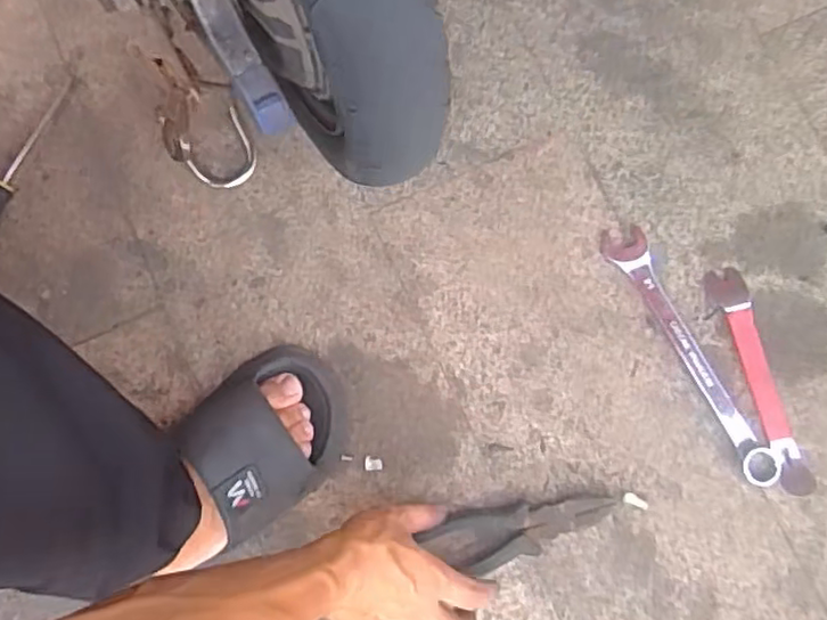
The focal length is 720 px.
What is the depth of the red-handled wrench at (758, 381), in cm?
61.2
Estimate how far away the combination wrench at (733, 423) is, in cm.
61.8
